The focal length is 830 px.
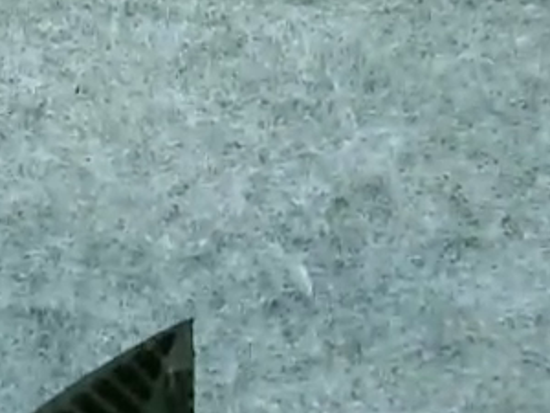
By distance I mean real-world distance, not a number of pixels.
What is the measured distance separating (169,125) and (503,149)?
0.211 feet

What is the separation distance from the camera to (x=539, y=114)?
161 mm

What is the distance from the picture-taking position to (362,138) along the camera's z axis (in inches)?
6.35

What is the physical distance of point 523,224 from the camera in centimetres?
15.8

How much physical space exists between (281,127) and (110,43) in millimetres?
39

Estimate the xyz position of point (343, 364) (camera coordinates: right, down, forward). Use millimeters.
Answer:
(13, 30, 156)

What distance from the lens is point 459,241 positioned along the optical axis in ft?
0.519

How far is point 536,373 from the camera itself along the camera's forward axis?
0.507 ft

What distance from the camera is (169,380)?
0.384 ft

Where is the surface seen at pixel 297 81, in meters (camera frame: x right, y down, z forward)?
(0.004, -0.024, 0.164)

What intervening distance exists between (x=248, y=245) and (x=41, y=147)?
46 mm

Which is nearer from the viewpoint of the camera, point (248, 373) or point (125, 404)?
point (125, 404)

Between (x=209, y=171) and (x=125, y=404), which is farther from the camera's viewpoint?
(x=209, y=171)

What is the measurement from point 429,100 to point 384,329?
45 millimetres

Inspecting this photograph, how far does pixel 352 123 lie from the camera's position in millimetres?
162

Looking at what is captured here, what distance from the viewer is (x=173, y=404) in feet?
0.388

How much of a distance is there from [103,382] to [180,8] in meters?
0.085

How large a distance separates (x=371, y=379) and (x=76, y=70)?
84 mm

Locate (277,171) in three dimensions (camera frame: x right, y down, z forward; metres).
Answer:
(0.001, -0.007, 0.161)

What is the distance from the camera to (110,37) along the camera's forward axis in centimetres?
16.6

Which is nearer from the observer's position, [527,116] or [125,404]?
[125,404]
